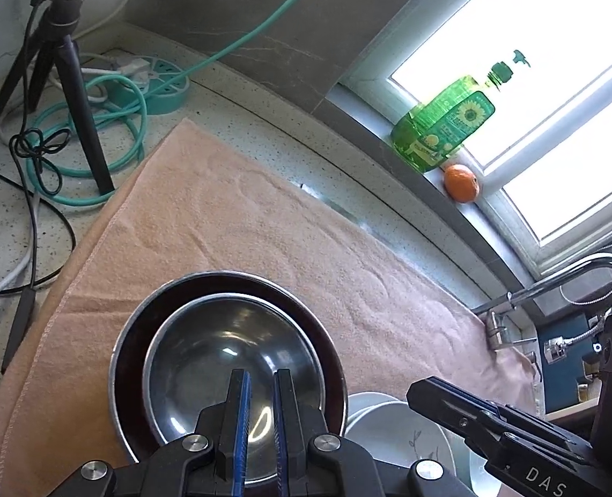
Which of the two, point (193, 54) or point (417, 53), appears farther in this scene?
point (417, 53)

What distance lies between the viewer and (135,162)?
1.045ft

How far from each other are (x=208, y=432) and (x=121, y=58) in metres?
0.441

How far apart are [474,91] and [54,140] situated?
549mm

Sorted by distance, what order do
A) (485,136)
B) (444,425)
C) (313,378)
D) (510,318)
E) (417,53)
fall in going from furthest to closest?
(510,318), (485,136), (417,53), (313,378), (444,425)

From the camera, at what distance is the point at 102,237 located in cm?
21.6

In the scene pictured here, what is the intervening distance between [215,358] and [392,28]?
568 mm

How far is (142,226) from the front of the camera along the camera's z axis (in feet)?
0.811

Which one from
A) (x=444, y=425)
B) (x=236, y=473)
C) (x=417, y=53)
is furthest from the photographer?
(x=417, y=53)

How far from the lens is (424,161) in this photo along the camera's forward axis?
1.706ft

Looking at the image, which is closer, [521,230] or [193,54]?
[193,54]

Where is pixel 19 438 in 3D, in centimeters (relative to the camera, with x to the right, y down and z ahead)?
(-17.3, 11.1, 11.8)

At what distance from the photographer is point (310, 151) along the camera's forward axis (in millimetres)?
528

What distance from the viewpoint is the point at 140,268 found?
0.229 metres

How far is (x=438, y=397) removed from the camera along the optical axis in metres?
0.156

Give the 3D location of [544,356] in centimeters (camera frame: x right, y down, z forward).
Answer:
(65.9, 25.5, 68.6)

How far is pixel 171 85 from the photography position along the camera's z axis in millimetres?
379

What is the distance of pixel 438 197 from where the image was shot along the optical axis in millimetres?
566

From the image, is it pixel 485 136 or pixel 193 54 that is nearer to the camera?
pixel 193 54

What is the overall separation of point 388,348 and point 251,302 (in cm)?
21.2

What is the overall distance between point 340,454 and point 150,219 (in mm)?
245

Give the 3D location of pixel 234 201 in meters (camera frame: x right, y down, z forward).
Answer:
(-0.070, -0.048, 0.322)

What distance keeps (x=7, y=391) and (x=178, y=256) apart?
16.9 centimetres
